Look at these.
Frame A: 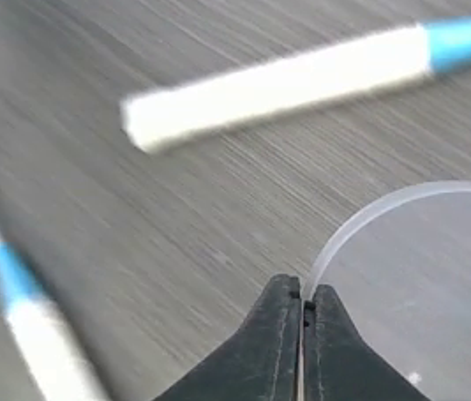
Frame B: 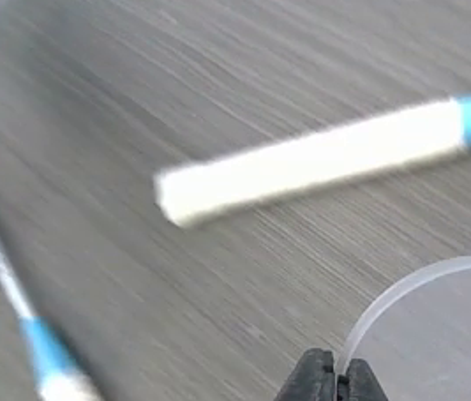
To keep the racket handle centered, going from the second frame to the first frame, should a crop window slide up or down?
up
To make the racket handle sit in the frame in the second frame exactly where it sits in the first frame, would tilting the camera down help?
yes
